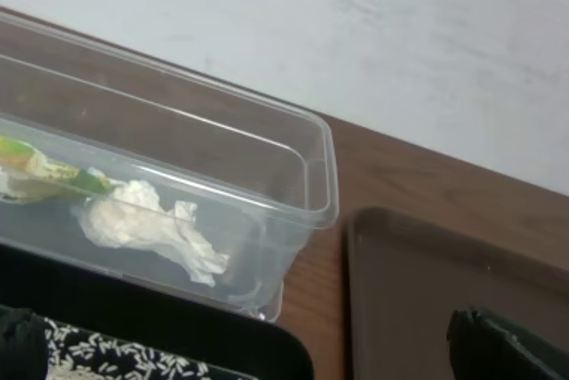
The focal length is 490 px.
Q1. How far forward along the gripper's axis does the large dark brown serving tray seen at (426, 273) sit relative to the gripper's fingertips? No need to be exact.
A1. about 27 centimetres

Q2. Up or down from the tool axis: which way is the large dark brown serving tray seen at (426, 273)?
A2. down

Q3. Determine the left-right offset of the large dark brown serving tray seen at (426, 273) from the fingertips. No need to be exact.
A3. right by 16 centimetres

